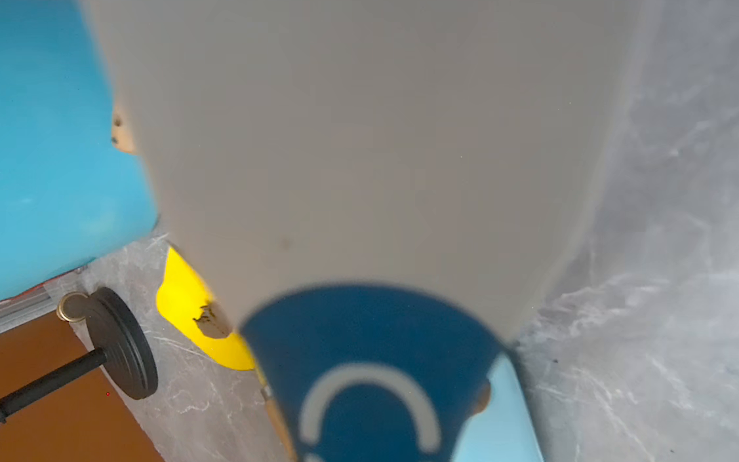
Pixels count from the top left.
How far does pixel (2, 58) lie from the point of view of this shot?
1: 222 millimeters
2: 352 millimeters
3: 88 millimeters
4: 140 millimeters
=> 1
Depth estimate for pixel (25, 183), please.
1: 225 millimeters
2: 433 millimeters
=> 1
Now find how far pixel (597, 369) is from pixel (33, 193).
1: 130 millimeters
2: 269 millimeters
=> 2
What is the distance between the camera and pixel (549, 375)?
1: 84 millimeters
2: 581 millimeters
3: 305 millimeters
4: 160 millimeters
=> 4
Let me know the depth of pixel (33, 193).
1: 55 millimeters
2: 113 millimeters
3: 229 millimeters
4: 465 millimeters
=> 3
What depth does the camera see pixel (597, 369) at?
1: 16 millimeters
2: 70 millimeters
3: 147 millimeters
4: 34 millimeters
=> 3
